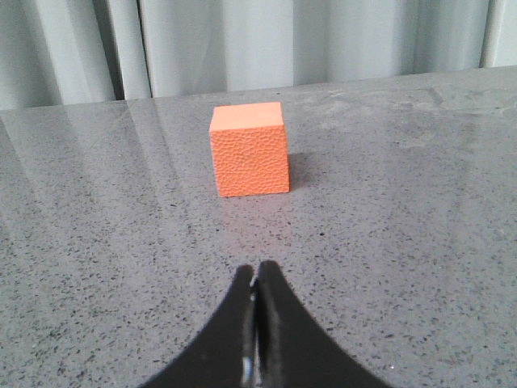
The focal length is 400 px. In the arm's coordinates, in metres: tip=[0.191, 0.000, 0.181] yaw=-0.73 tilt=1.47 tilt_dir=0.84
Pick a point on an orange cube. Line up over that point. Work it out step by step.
Orange cube: pixel (248, 137)
Spot straight below the gripper: below the image
Offset right in the image ≈ -0.011 m
Offset up in the image ≈ 0.201 m
Image right, in the arm's axes = (cos(yaw), sin(yaw)) = (cos(-0.73), sin(-0.73)) = (0.745, -0.667)
Image up, in the arm's axes = (-sin(yaw), cos(yaw)) = (0.667, 0.745)
Move = offset right × image right + offset up × image up = -0.011 × (0.745, -0.667) + 0.201 × (0.667, 0.745) = (0.126, 0.157) m
Target = tip + move = (0.191, 0.000) + (0.126, 0.157) = (0.317, 0.157) m
Distance to move = √(0.126² + 0.157²) = 0.201 m
Lined up already (within 0.02 m)? 0.201 ≥ 0.02, so no
